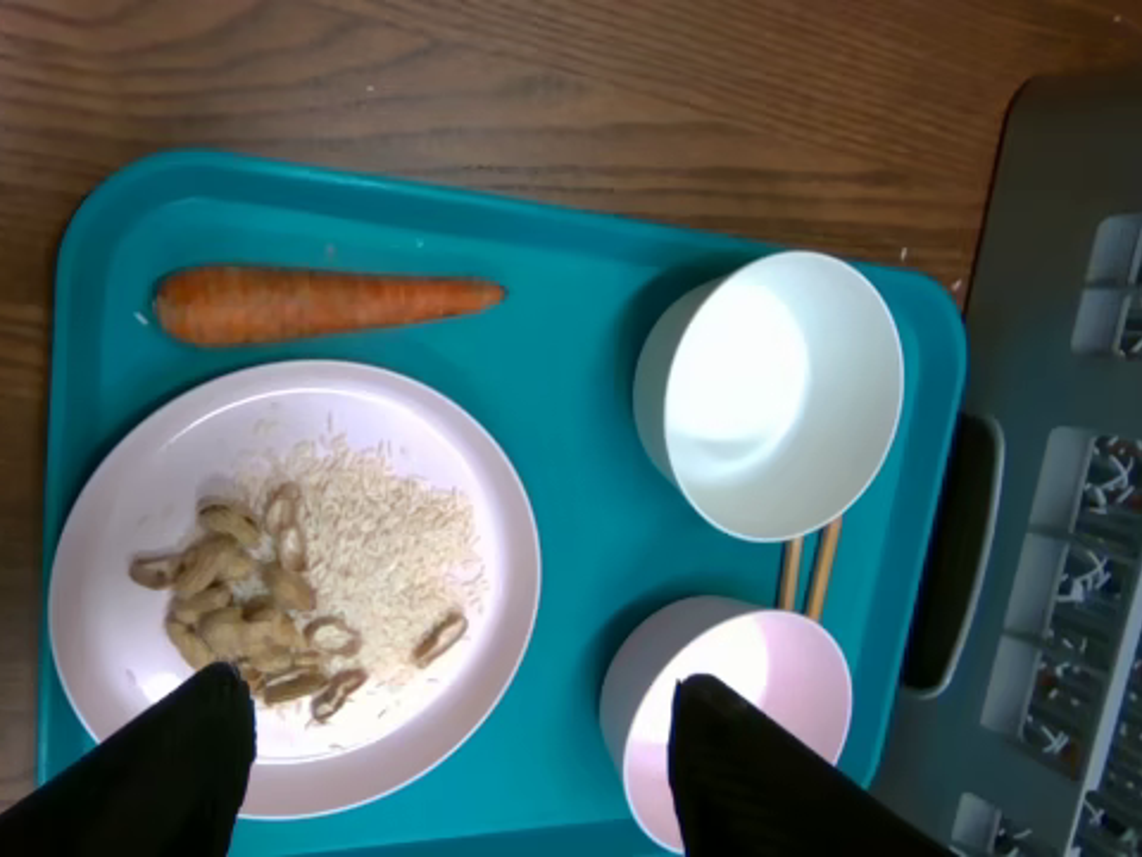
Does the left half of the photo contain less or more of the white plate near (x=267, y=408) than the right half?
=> more
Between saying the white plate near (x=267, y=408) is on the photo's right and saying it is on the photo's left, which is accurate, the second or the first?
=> the second
